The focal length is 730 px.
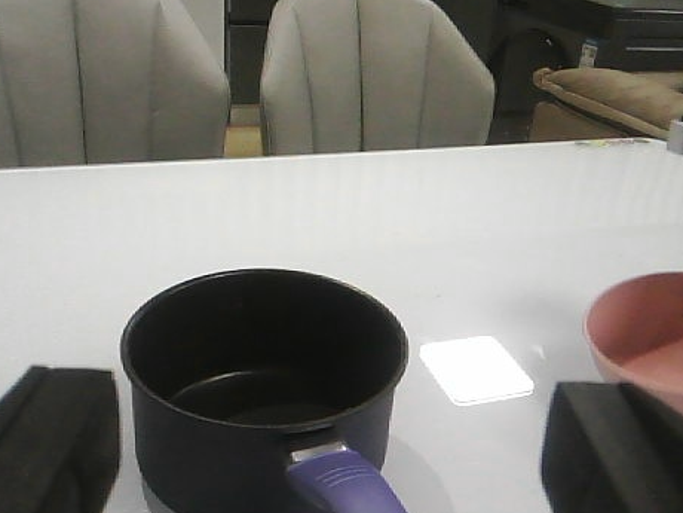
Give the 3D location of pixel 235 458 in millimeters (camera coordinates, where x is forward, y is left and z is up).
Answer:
(380, 55, -105)

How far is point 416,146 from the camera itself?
1.46 meters

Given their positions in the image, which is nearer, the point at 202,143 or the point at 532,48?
the point at 202,143

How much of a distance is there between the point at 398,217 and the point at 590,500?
72.9cm

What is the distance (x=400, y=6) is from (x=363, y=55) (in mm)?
117

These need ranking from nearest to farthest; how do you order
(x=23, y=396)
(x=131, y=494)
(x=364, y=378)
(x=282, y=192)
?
(x=23, y=396), (x=131, y=494), (x=364, y=378), (x=282, y=192)

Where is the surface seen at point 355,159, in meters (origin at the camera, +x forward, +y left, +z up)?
(0.970, -0.019, 0.129)

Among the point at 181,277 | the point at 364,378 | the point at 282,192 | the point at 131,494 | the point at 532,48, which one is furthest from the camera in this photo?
the point at 532,48

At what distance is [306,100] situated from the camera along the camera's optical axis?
1344 millimetres

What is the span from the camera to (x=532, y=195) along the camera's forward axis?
35.64 inches

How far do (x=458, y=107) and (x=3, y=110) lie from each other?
31.73 inches

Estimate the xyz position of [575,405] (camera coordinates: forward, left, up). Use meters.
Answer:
(0.100, -0.032, -0.020)

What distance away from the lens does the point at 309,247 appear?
73.4cm

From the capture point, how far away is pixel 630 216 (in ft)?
2.86

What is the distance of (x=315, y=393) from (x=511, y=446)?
0.14 metres

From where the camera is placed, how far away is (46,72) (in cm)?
123.9

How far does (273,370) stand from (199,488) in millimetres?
144

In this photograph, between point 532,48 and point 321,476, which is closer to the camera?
point 321,476

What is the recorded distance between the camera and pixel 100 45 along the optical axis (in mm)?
1267

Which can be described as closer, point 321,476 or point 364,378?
point 321,476

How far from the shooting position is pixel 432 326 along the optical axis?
0.62 m

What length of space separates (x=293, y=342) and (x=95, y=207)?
1.189 feet

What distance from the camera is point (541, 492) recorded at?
45.8 centimetres
